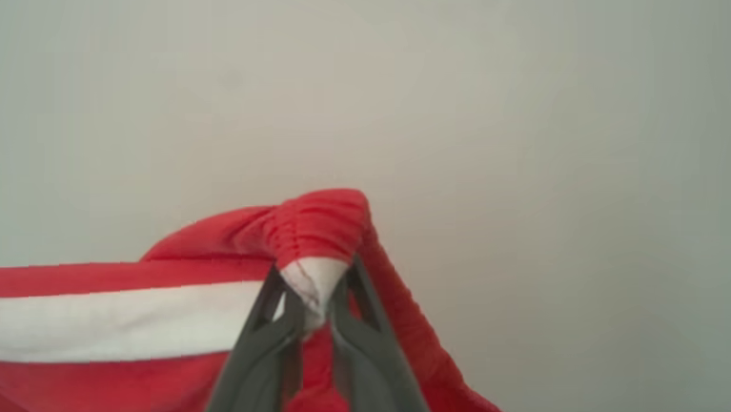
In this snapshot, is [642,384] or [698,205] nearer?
[698,205]

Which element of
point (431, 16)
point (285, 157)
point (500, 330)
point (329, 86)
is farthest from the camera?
point (500, 330)

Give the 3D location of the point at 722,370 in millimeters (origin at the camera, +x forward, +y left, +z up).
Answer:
(344, -266, -122)

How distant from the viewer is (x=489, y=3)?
250mm

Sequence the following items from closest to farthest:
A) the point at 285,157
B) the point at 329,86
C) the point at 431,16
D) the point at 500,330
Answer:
1. the point at 431,16
2. the point at 329,86
3. the point at 285,157
4. the point at 500,330

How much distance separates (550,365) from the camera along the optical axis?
37.6 cm

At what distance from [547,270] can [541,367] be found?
0.103 m

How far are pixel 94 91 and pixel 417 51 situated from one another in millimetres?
225

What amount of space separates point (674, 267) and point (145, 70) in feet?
1.210

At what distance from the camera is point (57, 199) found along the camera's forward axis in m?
0.382

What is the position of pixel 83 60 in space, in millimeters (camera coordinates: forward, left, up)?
(311, 191, 99)

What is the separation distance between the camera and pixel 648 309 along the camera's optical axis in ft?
1.078

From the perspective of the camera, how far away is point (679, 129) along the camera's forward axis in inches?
10.40

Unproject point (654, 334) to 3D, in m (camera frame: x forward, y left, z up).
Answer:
(0.339, -0.210, -0.093)

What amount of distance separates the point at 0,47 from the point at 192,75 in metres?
0.150

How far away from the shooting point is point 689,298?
31.8 centimetres

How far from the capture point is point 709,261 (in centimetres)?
30.1

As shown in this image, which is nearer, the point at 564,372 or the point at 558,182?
the point at 558,182

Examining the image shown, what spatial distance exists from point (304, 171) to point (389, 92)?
0.264 feet

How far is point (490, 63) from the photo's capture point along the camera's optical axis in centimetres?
26.5

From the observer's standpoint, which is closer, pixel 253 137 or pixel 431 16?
pixel 431 16

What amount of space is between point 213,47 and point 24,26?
5.49 inches

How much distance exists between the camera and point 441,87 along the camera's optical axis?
10.92 inches
